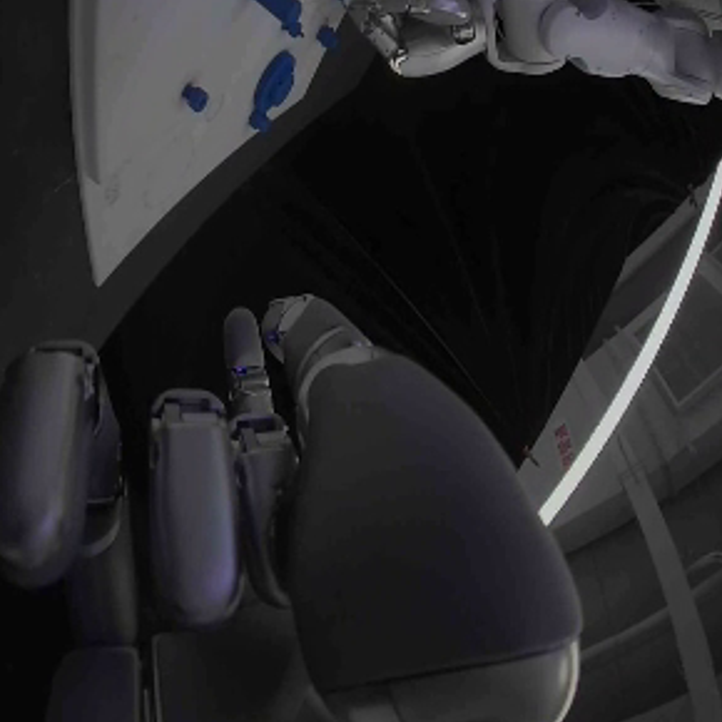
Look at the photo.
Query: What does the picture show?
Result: A dim wrist-camera view shows a grey robotic hand in the foreground, a pale board with blue parts at the upper left, and another robotic hand or arm at the top right.
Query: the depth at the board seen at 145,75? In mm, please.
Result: It's about 130 millimetres away.
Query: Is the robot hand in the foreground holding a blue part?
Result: No, none is visible in it.
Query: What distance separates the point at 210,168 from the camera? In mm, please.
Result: Maybe 316 millimetres.
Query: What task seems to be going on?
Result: The robot seems to be working with blue parts on a pale board.
